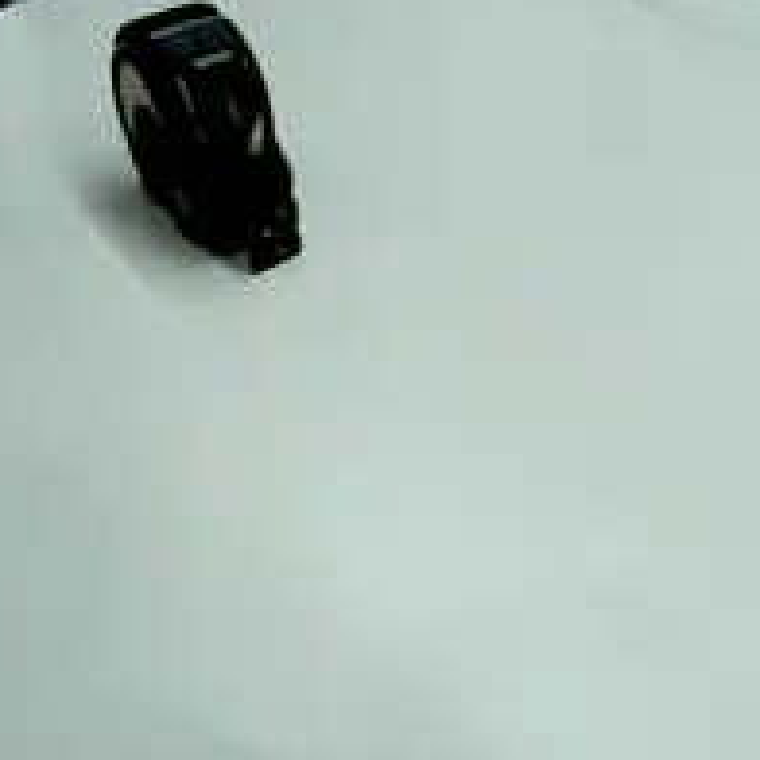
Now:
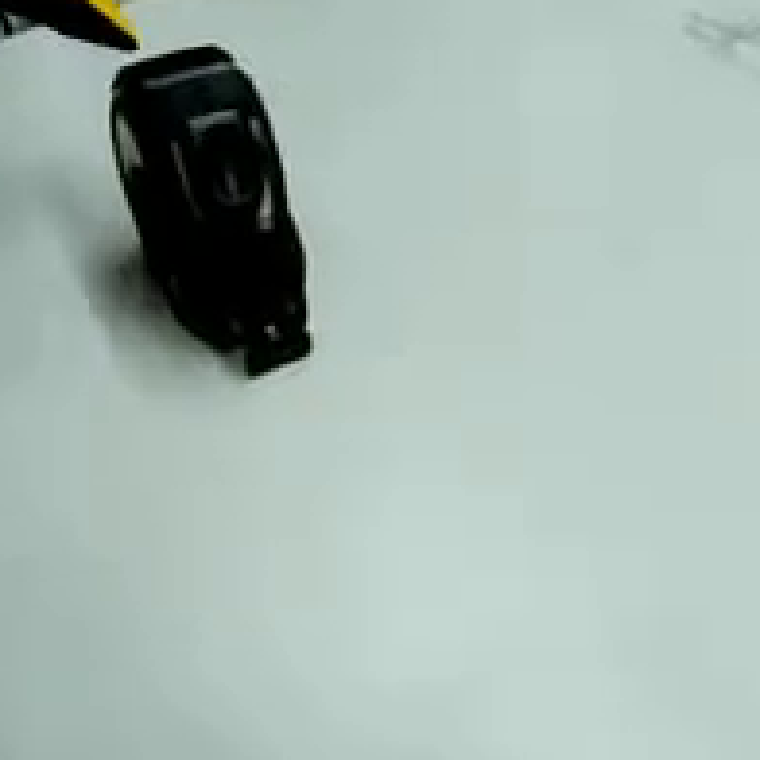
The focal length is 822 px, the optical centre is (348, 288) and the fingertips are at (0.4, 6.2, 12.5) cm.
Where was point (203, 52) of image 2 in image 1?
[194, 7]
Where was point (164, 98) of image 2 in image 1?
[164, 46]
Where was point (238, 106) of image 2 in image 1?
[230, 49]
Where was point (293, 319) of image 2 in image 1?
[285, 223]
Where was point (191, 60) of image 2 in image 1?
[184, 14]
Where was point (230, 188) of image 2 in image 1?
[231, 113]
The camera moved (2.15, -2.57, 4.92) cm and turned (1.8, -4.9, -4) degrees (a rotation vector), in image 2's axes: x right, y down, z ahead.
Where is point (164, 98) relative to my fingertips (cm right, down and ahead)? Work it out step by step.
In image 1: (164, 46)
Lens distortion: small
With the camera's turn undone = (164, 46) rotated by (-1.8, 4.9, 4) degrees = (254, 68)
Parallax in x = 254 - 164 = 90 px
Pixels from centre = 254 - 348 = -94 px
Depth = (focal length * move right - pixels from centre * move ahead) / parallax = (822 * 2.15 - (-94) * 4.92) / 90 = (1767.3 - (-462.48)) / 90 = 2229.78 / 90 = 24.8 cm
Right of the camera ≈ -5.7 cm
Down from the camera ≈ -5.9 cm
Offset = (right, down, depth) - fingertips = (-5.7, -5.9, 24.8) - (0.4, 6.2, 12.5) = (-6.1, -12.1, 12.3) cm
Between the fingers? no
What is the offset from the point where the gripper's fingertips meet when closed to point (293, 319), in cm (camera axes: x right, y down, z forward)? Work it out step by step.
In image 1: (285, 223)
Lens distortion: small
With the camera's turn undone = (285, 223) rotated by (-1.8, 4.9, 4) degrees = (359, 247)
Parallax in y = 247 - 319 = -72 px
Pixels from centre = 247 - 288 = -41 px
Depth = (focal length * move down - pixels from centre * move ahead) / parallax = (822 * (-2.57) - (-41) * 4.92) / (-72) = (-2112.54 - (-201.72)) / (-72) = -1910.82 / (-72) = 26.5 cm
Right of the camera = (x - centre x) * depth / focal length = (293 - 348) * 26.5 / 822 = -1.8 cm
Down from the camera = (y - centre y) * depth / focal length = (319 - 288) * 26.5 / 822 = 1.0 cm
Offset = (right, down, depth) - fingertips = (-1.8, 1.0, 26.5) - (0.4, 6.2, 12.5) = (-2.2, -5.2, 14.0) cm
Between the fingers? no
